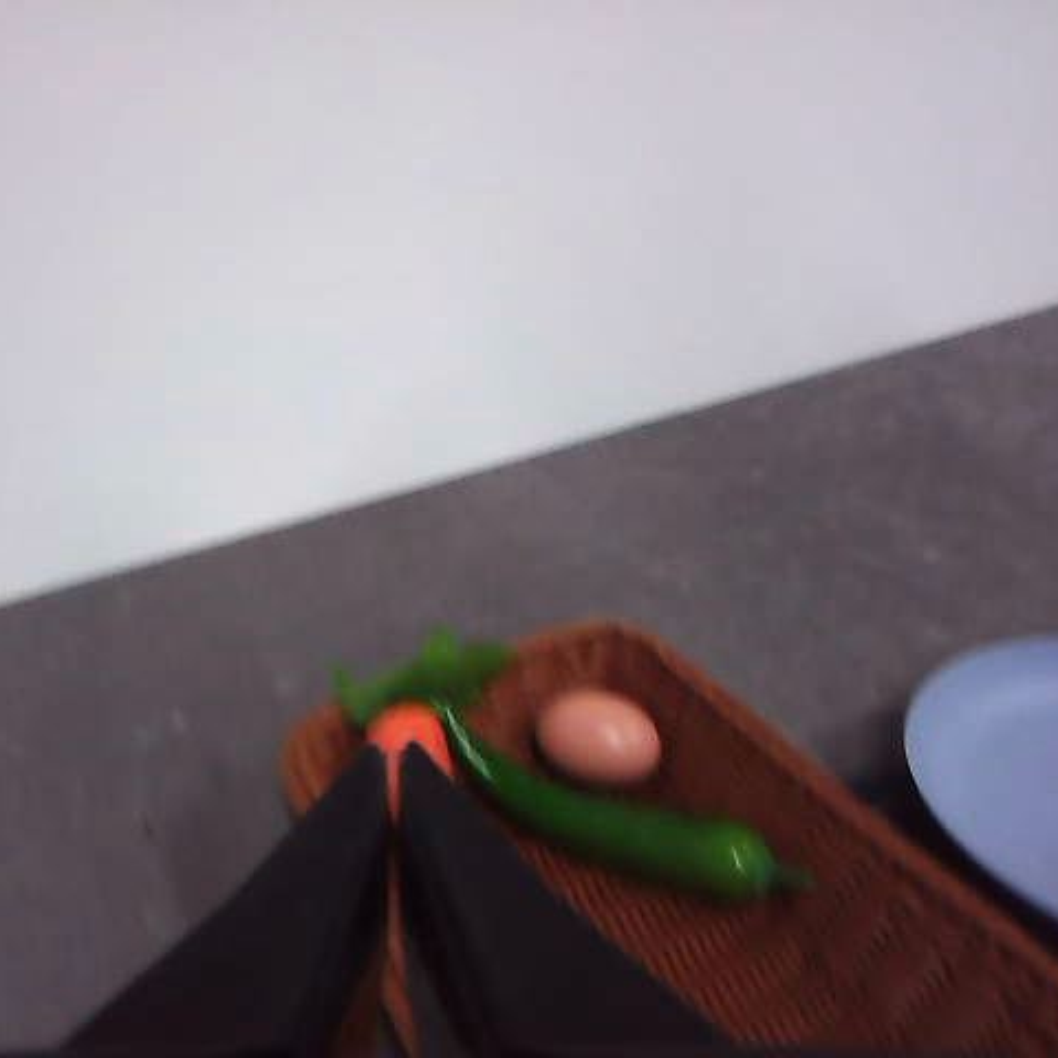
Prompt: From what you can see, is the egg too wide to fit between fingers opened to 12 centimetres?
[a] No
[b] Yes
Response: [a] No

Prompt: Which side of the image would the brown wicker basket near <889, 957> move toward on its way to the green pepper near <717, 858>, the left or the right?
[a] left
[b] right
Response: [a] left

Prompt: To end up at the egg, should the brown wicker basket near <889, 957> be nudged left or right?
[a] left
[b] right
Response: [a] left

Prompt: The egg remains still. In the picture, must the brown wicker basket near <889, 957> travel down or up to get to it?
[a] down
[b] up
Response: [b] up

